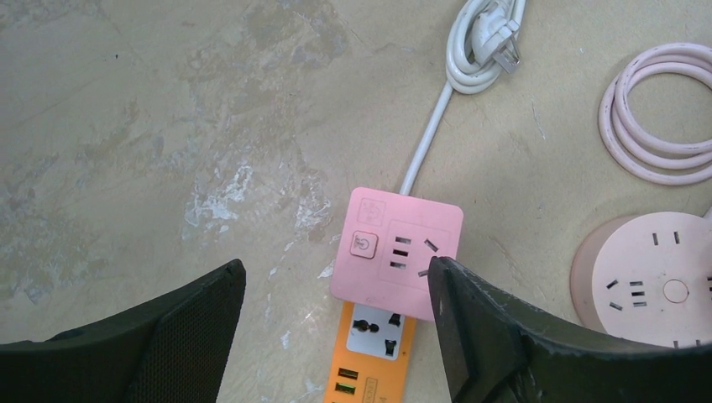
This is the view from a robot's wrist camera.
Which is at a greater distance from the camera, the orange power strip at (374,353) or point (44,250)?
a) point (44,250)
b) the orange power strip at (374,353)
a)
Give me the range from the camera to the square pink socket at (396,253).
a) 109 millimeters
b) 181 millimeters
b)
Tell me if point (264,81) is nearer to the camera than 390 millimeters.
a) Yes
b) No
a)
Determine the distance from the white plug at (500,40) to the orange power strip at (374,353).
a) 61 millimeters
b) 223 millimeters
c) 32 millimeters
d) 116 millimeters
b)
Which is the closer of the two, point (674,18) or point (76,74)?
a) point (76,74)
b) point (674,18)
b)
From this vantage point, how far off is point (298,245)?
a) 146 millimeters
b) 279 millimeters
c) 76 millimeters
b)
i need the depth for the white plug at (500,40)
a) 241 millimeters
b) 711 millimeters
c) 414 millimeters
a)
